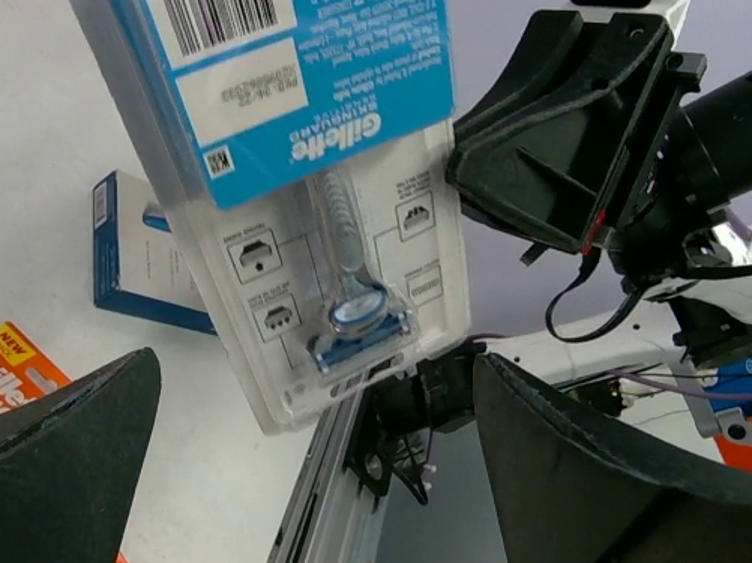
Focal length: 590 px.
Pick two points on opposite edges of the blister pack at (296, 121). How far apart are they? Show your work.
Physical size ≈ 9.3 cm
Endpoints: (152, 185), (449, 55)
Size in the image = √((449 − 152)² + (185 − 55)²) = 324 px
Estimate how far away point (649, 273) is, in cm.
35.1
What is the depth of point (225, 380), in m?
0.529
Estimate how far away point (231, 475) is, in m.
0.489
